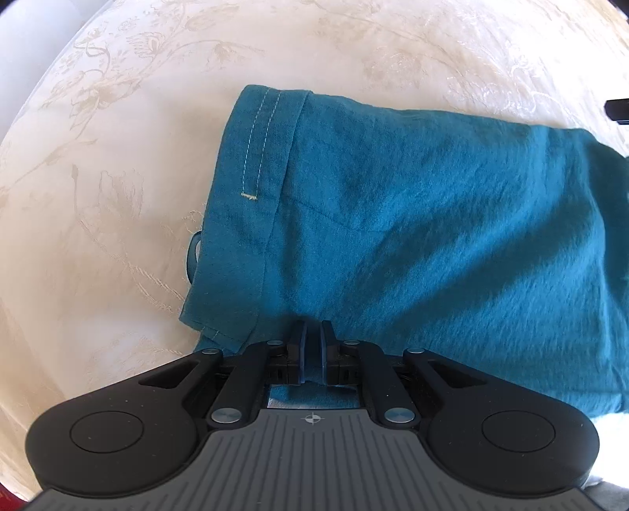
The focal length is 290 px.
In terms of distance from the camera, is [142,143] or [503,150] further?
[142,143]

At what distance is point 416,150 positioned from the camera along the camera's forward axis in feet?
0.462

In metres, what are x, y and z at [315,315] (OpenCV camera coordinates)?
(0.001, 0.025, 0.145)

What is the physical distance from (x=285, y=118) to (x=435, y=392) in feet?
0.458

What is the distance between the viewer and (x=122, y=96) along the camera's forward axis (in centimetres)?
18.0

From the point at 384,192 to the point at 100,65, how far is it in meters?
0.313

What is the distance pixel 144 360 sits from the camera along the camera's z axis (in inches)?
5.74

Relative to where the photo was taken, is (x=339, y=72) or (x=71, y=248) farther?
(x=339, y=72)

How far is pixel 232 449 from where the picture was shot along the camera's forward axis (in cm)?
5.0

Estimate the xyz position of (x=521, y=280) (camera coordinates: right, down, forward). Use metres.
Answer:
(0.120, 0.009, 0.140)

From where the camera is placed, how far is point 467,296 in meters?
0.139

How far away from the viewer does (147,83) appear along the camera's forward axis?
0.183m

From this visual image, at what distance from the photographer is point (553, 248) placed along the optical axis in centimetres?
14.4

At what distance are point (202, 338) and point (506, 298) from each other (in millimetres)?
166

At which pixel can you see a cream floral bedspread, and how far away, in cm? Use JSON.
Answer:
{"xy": [117, 157], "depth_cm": 16.6}

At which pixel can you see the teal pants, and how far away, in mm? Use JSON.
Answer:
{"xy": [433, 235], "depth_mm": 145}

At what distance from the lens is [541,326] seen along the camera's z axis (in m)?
0.135

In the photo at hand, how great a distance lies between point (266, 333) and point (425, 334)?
79mm
